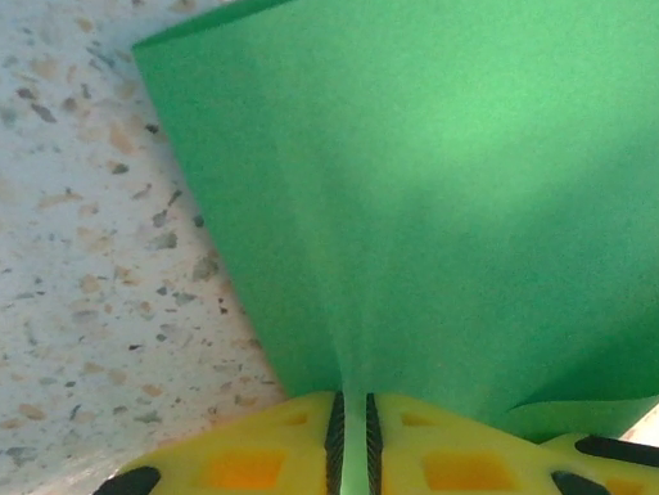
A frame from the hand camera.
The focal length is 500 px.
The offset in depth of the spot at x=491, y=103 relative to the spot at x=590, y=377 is -4.8cm.
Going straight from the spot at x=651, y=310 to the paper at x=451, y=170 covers 8.1cm.
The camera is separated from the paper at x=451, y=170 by 7.9cm.
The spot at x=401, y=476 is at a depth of 6.3cm.
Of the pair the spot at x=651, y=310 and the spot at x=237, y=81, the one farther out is the spot at x=651, y=310.
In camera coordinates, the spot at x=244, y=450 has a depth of 7.2cm.
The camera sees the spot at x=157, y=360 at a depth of 7.4cm.
